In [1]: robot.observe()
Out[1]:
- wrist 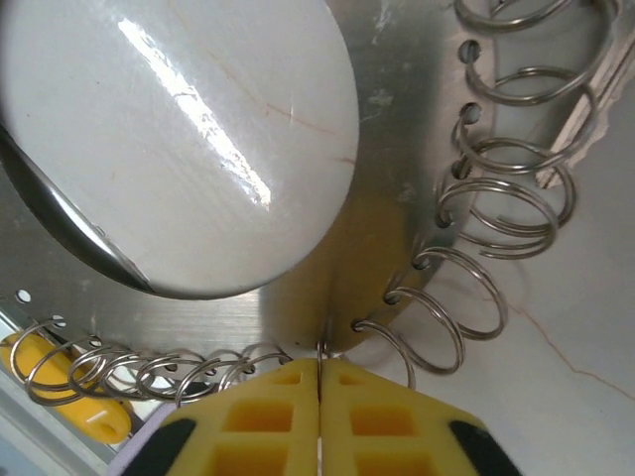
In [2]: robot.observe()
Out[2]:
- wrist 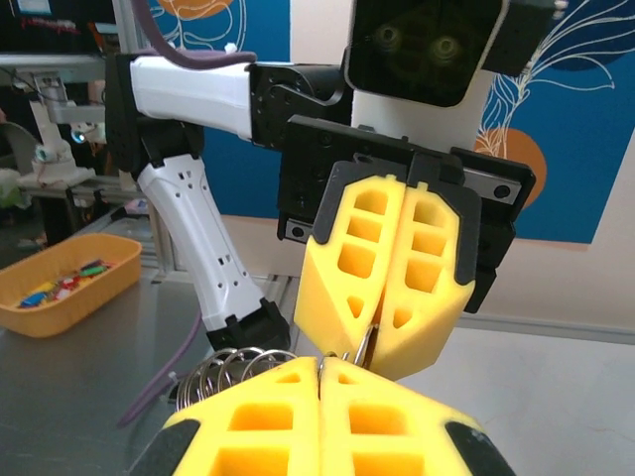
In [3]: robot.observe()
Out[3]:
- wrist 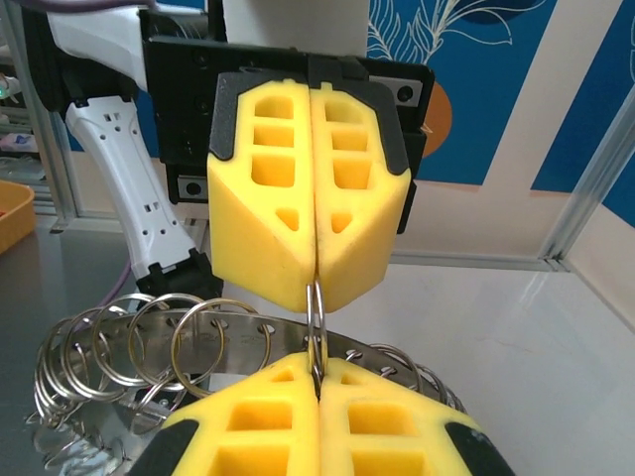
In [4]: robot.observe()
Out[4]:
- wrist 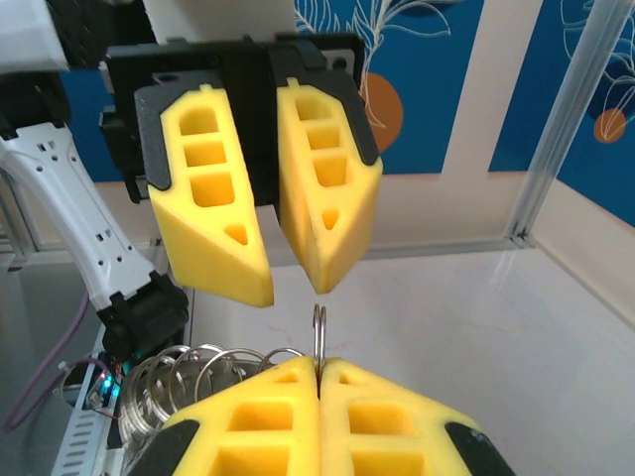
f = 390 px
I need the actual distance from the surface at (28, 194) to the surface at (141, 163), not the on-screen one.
26.0in

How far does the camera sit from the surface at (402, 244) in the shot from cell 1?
3.5in

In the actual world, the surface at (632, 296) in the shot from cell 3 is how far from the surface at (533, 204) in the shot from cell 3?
9.6in

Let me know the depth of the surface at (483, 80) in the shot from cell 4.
27.7in

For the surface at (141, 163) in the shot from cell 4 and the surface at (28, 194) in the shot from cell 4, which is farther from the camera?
The surface at (28, 194) in the shot from cell 4

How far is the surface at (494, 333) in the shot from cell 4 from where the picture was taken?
24.0in

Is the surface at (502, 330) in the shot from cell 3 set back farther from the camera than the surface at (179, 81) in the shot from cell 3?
Yes

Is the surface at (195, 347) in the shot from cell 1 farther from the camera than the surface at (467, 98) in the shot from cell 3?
No

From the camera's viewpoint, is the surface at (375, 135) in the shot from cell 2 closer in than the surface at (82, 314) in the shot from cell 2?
Yes

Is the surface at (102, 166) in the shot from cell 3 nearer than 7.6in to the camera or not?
No

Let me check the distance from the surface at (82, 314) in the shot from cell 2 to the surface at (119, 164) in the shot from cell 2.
13.4in

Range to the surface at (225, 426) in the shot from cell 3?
2.5in

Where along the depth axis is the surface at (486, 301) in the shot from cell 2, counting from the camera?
29.9in

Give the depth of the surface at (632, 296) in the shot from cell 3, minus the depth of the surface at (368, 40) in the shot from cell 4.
3.8in

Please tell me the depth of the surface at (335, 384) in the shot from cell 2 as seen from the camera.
3.0in

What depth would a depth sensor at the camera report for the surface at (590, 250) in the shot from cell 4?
29.6in

